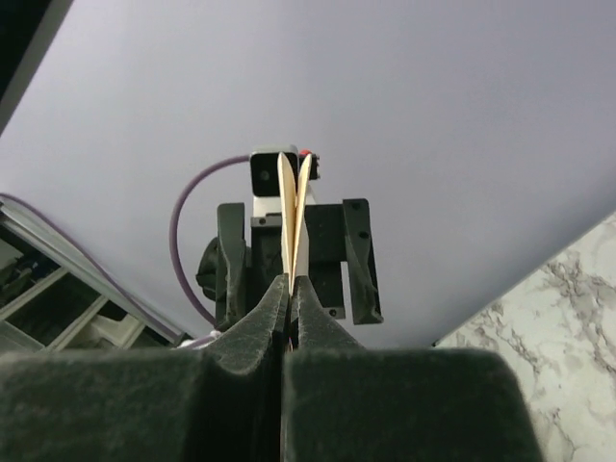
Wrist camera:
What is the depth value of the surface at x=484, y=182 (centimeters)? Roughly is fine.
about 69 centimeters

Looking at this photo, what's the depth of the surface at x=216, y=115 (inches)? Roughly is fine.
about 26 inches

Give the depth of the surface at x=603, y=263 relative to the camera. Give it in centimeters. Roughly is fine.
about 60 centimeters

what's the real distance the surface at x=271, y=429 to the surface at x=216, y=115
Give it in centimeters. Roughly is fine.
about 67 centimeters

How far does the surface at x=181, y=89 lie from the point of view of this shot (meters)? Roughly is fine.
about 0.65 meters

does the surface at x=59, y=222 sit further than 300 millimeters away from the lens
yes

